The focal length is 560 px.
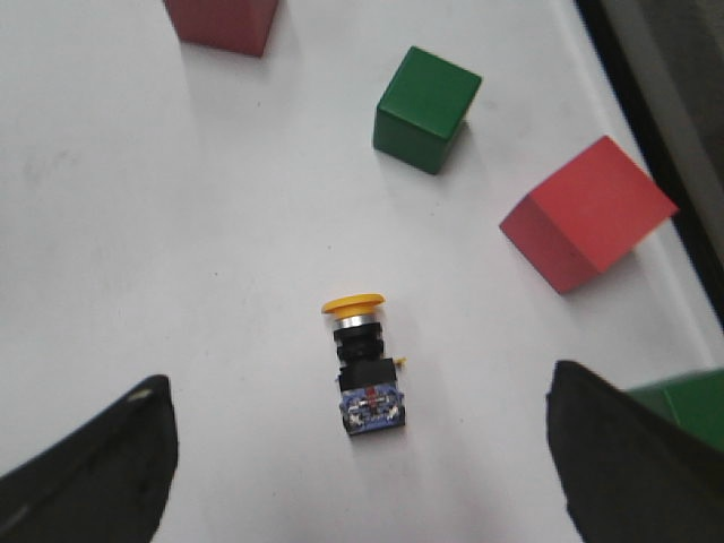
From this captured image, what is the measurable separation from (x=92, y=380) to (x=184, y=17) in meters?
0.227

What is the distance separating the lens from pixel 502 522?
31.3cm

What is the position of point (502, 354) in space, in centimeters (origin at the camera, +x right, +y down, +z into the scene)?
(8.7, 5.8, 33.5)

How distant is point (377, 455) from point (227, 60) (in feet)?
0.881

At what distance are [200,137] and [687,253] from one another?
0.317 meters

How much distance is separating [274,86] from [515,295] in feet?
0.677

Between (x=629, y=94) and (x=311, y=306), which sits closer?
(x=311, y=306)

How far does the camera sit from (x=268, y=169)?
0.357m

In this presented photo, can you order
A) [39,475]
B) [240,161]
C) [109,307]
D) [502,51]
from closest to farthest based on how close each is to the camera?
[39,475] < [109,307] < [240,161] < [502,51]

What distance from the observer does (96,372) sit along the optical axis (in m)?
0.324

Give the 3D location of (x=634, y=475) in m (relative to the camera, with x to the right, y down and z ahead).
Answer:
(0.041, 0.033, 0.084)

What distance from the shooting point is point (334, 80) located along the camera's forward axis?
373mm

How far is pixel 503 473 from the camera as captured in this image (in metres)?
0.319

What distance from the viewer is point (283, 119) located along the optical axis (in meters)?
0.365

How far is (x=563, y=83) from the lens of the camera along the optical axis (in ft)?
1.239

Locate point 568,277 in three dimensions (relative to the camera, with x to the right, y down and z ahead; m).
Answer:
(0.120, 0.011, 0.321)

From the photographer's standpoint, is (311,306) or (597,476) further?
(311,306)

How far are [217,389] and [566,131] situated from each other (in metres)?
0.274

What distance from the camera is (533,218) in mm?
311

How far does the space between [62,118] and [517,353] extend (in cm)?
32.2

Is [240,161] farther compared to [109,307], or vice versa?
[240,161]

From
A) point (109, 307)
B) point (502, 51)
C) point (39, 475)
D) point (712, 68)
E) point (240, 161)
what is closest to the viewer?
point (39, 475)

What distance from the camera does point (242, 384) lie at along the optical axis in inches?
12.84
